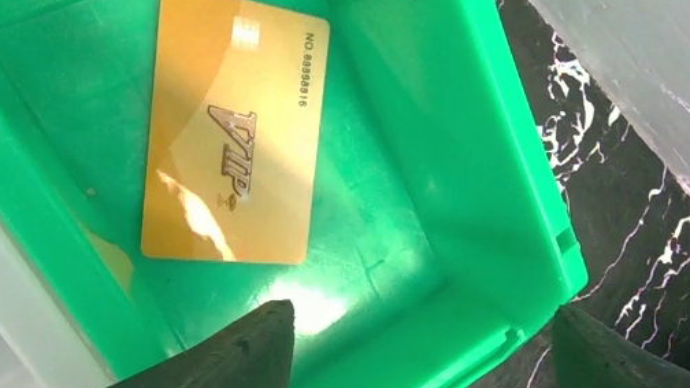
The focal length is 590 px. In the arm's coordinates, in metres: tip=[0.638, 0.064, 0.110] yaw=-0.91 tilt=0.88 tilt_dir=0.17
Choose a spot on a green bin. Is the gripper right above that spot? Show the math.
Green bin: pixel (462, 147)
Where the gripper would land: (315, 271)
Gap right in the image ≈ 0.032 m
Gap up in the image ≈ 0.044 m
Image right, in the arm's axes = (cos(yaw), sin(yaw)) = (cos(-0.91), sin(-0.91)) = (0.614, -0.790)
Image up, in the arm's axes = (-sin(yaw), cos(yaw)) = (0.790, 0.614)
Move = gap right * image right + gap up * image up = 0.032 * (0.614, -0.790) + 0.044 * (0.790, 0.614) = (0.054, 0.002) m
New position = tip + move = (0.638, 0.064) + (0.054, 0.002) = (0.692, 0.066) m
Length of the move = sqrt(0.054^2 + 0.002^2) = 0.054 m
Lined up (within 0.02 m)? 0.054 >= 0.02, so no
